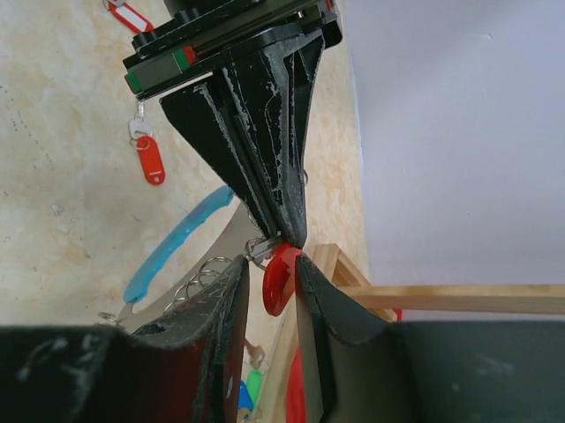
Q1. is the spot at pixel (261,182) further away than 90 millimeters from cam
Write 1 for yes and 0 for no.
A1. 1

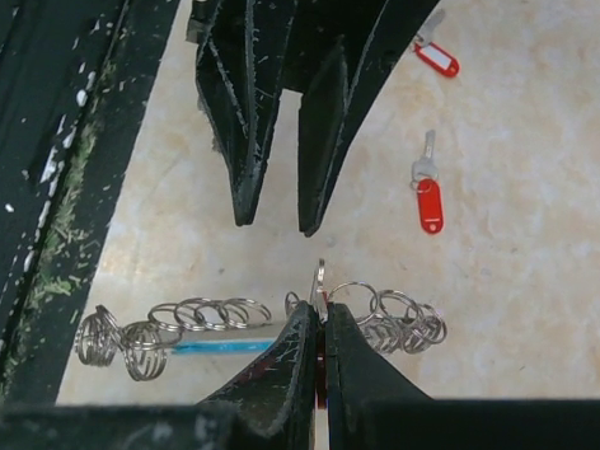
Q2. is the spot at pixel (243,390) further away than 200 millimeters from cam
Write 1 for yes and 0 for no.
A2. 0

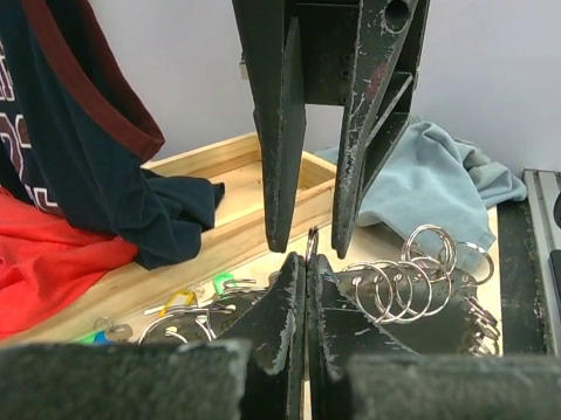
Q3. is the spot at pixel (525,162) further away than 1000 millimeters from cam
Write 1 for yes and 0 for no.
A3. 0

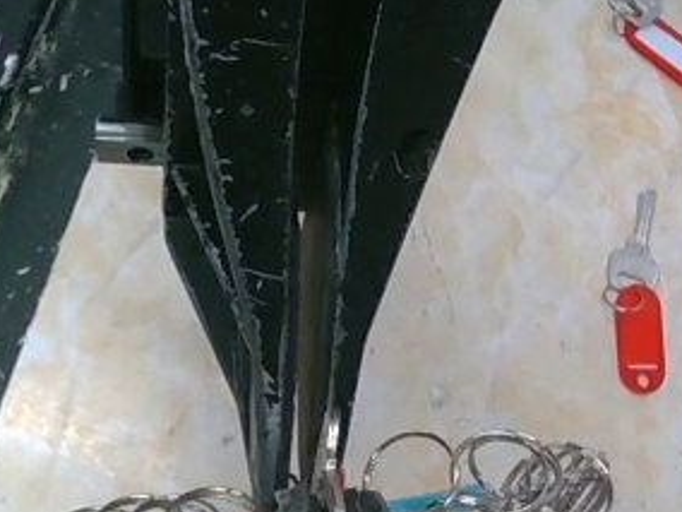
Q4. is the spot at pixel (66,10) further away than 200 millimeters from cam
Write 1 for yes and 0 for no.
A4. 1

